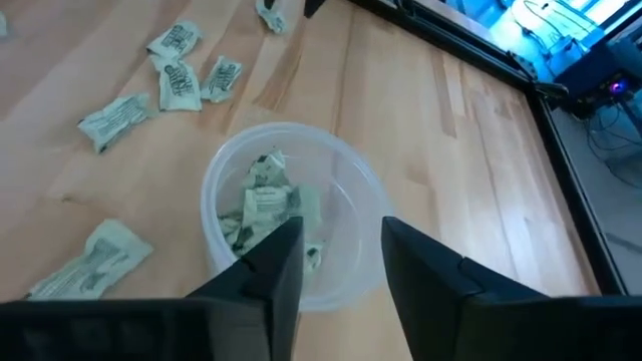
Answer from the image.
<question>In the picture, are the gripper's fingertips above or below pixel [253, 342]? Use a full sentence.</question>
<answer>The gripper's fingertips appear above pixel [253, 342] in the picture.</answer>
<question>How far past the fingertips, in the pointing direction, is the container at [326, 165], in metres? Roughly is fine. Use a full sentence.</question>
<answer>Depth-wise, along the approach, the container at [326, 165] lies in front of the fingers by 0.10 m.</answer>
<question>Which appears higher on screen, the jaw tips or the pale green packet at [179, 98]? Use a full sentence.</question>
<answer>The pale green packet at [179, 98] is higher in the picture.</answer>
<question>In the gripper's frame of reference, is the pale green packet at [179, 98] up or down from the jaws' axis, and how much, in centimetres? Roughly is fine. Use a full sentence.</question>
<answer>The up/down offset of the pale green packet at [179, 98] from the tool axis, in the tool frame, is 2 cm up.</answer>
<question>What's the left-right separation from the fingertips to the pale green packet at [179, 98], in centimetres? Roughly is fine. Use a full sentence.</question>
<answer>The arm's lateral step to align the jaws with the pale green packet at [179, 98] is 13 cm to the left.</answer>
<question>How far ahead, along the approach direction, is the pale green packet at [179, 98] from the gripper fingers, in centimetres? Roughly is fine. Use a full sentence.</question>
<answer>The pale green packet at [179, 98] lies ahead of the gripper tips, along the gripper axis, by 18 cm.</answer>
